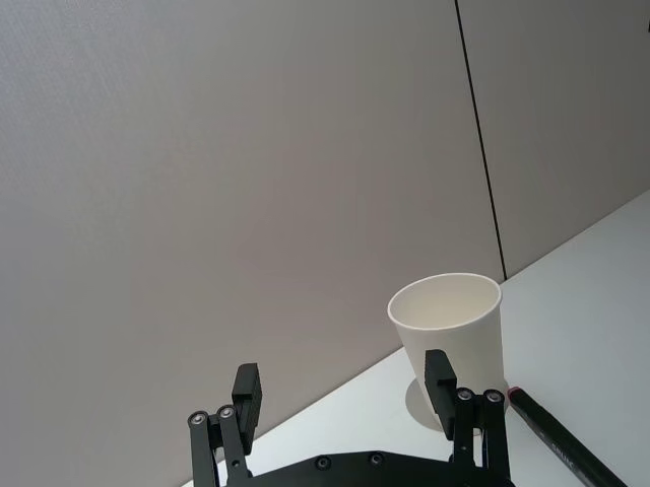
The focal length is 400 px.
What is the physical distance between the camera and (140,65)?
317mm

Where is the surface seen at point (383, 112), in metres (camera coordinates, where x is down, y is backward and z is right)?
(-0.133, -0.424, 0.060)

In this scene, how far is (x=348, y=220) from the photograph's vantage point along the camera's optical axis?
42.3cm

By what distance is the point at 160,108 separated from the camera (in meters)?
0.328

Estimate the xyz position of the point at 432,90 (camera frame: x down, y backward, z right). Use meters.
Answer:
(-0.165, -0.447, 0.118)

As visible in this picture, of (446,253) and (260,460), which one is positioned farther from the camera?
(446,253)

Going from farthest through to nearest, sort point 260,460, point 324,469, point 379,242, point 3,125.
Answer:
point 379,242
point 260,460
point 3,125
point 324,469

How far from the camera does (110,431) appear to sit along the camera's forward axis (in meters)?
0.344

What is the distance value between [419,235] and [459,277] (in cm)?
12.3

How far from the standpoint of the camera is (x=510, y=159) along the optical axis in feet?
1.698

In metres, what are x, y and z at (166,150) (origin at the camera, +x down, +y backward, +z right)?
(-0.073, -0.334, -0.135)

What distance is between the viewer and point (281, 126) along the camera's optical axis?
14.82 inches

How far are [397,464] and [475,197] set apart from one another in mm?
432

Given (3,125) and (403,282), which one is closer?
(3,125)

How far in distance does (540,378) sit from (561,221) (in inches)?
11.94

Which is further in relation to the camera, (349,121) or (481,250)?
(481,250)

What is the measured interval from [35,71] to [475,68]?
1.431 feet

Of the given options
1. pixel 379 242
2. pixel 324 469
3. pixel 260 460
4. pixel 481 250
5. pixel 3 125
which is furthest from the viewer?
pixel 481 250

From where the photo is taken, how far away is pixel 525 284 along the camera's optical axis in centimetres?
51.5

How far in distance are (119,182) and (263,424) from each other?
27.1 centimetres

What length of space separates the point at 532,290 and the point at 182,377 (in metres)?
0.417

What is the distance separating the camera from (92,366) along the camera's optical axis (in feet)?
1.089

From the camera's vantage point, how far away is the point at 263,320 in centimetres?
39.5
